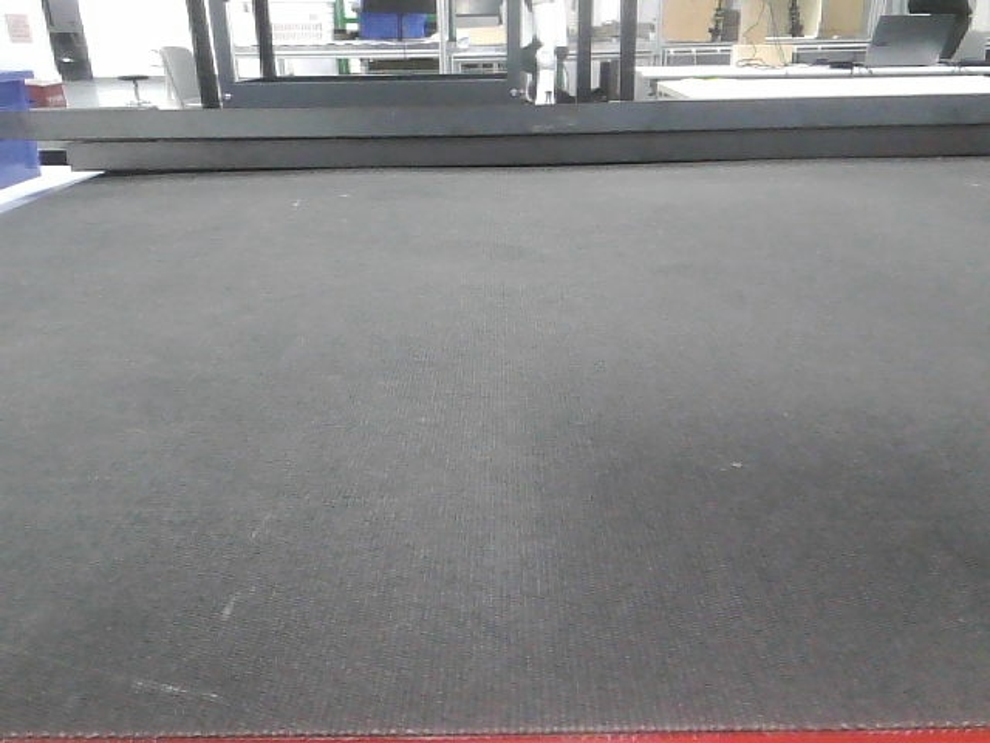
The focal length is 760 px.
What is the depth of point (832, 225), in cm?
73.4
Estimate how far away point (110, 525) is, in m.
0.31
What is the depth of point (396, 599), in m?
0.27
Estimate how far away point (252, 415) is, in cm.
39.7
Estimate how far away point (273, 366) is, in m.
0.46
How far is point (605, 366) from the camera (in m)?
0.45
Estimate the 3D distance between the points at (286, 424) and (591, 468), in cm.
15.6
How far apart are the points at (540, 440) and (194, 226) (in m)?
0.56
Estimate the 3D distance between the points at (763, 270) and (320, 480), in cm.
41.9
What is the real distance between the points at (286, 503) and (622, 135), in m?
0.83
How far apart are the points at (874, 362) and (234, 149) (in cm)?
88.9
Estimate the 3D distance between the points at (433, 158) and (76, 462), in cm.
77.4
